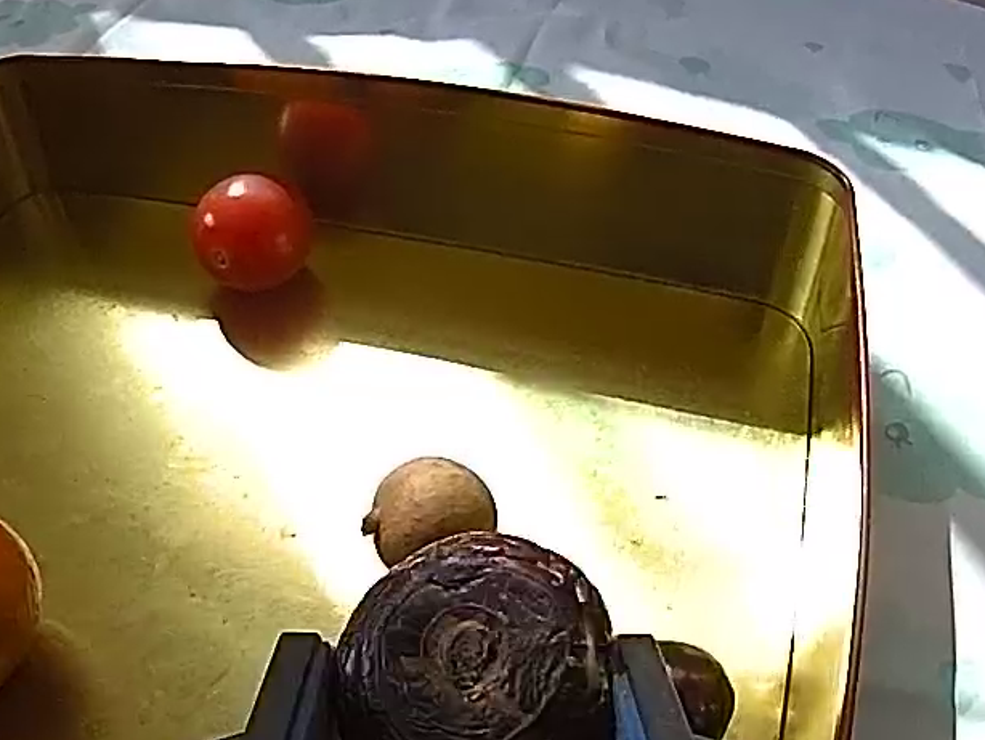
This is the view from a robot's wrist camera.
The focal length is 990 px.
Raising the minimum range of a depth filter until one of the red tomato near (251, 230) or the dark wrinkled fruit near (474, 665) is dropped, which goes first? Return JSON.
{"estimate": "the dark wrinkled fruit"}

For someone facing the lens head-on, which arm, right or left, could reach the red tomato near (251, 230) without crossing their body? Return JSON.
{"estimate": "right"}

Putting the red tomato near (251, 230) and the dark wrinkled fruit near (474, 665) in a lunchbox without changing their sideways order in the image, on which side does the dark wrinkled fruit near (474, 665) end up: right or left? Return JSON.
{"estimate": "right"}

